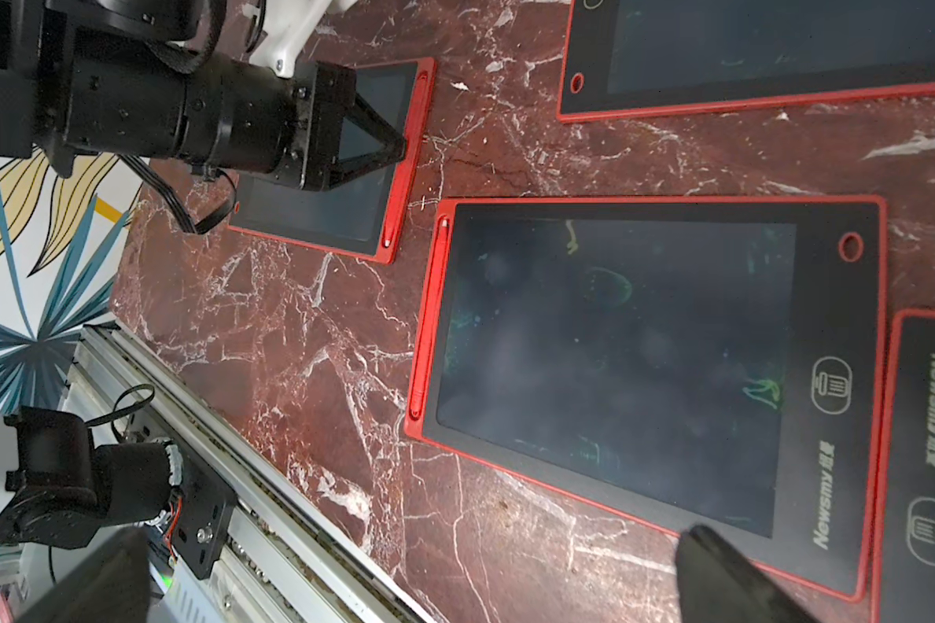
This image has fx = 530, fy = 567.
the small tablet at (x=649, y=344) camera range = 0.254 meters
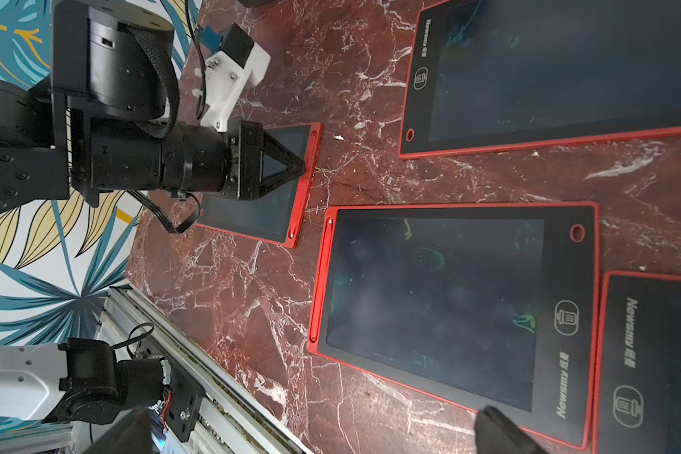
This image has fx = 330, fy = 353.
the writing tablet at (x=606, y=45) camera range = 0.223 meters
